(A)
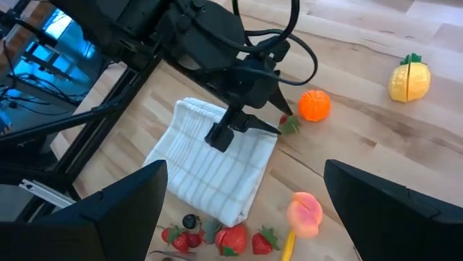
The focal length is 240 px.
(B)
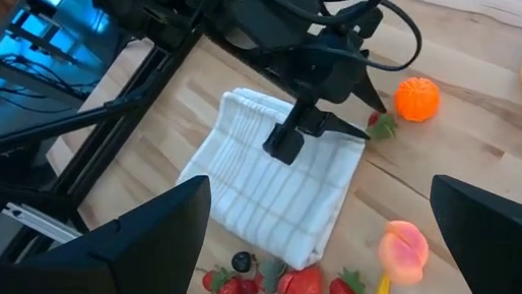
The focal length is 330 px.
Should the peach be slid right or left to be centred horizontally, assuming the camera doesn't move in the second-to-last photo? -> Left.
